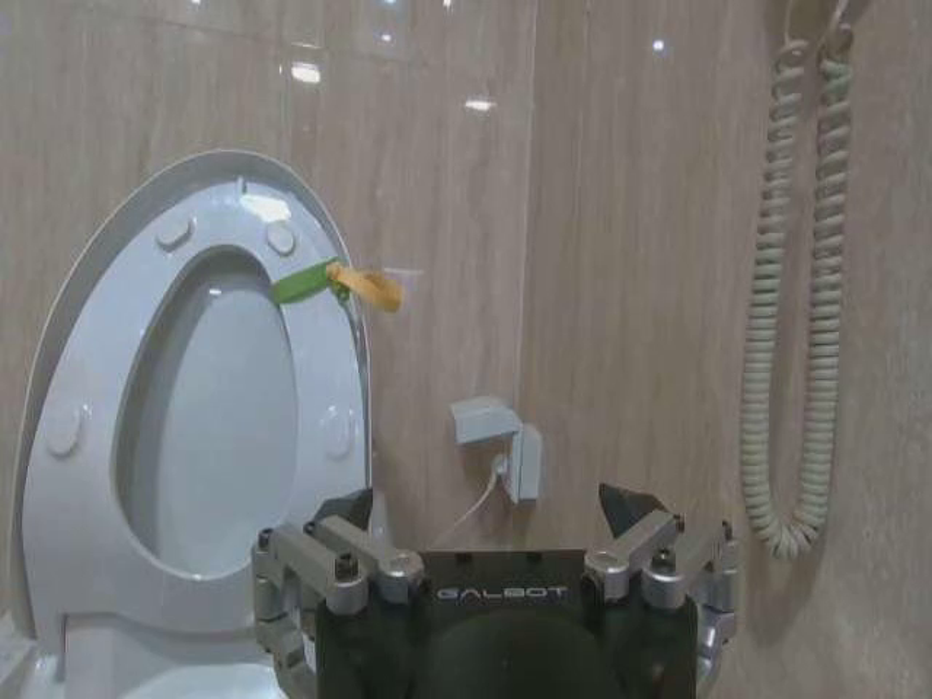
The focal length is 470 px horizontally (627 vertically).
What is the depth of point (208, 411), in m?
0.611
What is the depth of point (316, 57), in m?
0.878
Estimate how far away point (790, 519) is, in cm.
32.2
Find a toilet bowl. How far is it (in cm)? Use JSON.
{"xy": [195, 418], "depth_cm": 60.6}
